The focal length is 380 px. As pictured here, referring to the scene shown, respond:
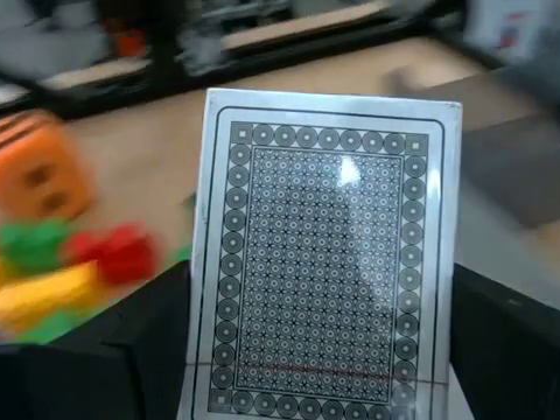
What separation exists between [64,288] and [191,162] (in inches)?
7.19

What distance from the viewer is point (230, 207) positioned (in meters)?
0.09

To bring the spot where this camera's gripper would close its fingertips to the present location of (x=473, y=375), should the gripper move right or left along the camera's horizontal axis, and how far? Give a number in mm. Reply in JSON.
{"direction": "right", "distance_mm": 33}

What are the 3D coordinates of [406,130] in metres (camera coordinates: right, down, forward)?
(0.031, -0.020, 0.092)

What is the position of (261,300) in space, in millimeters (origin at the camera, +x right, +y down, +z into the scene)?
(-4, 22, 89)

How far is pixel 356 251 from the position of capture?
90mm

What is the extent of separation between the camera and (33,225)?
0.29m

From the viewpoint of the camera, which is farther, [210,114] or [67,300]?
[67,300]

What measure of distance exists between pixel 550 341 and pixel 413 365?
0.103 ft

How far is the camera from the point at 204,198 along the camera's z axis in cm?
9.3

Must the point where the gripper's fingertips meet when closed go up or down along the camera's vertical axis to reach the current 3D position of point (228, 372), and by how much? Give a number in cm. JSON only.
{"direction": "down", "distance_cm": 1.9}

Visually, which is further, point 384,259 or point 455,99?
point 455,99

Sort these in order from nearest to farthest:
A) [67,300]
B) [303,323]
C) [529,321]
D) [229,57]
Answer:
[529,321], [303,323], [67,300], [229,57]

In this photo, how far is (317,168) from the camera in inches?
3.63

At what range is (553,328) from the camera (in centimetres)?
6.5

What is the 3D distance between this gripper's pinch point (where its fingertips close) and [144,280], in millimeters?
213

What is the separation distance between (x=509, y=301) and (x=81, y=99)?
1.754 ft

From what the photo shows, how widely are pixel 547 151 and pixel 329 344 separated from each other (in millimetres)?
210

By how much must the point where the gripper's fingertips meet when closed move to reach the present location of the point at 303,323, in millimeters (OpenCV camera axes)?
(-5, 8, -21)

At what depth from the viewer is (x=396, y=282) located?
88mm

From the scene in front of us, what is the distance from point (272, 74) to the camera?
517mm

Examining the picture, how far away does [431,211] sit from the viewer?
0.09 m

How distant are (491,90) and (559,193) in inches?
5.16

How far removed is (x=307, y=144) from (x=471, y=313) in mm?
54

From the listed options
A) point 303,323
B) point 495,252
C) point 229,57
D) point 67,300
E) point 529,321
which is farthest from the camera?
point 229,57

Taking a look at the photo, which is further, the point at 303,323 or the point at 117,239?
the point at 117,239

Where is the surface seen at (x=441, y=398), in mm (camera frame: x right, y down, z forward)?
(37, 43, 85)
